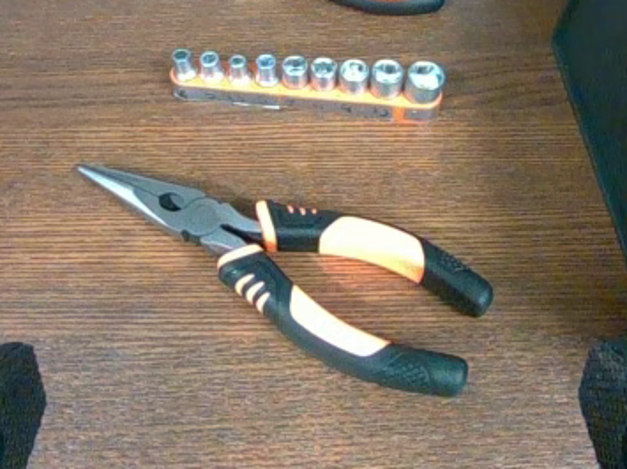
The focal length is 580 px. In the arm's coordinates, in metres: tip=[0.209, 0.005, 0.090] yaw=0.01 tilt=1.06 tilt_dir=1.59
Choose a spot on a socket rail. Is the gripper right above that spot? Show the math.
Socket rail: at (306, 80)
Going straight down, the gripper lands at: (317, 461)
Offset right in the picture ≈ -0.006 m
Offset up in the picture ≈ 0.149 m
Picture right, in the arm's axes = (cos(yaw), sin(yaw)) = (cos(0.01), sin(0.01)) = (1.000, 0.010)
Picture up, in the arm's axes = (-sin(yaw), cos(yaw)) = (-0.010, 1.000)
Move = offset right × picture right + offset up × picture up = -0.006 × (1.000, 0.010) + 0.149 × (-0.010, 1.000) = (-0.007, 0.149) m
Target = tip + move = (0.209, 0.005) + (-0.007, 0.149) = (0.202, 0.154) m
Distance to move = √((-0.007)² + 0.149²) = 0.149 m
Lined up (within 0.02 m)? 0.149 ≥ 0.02, so no
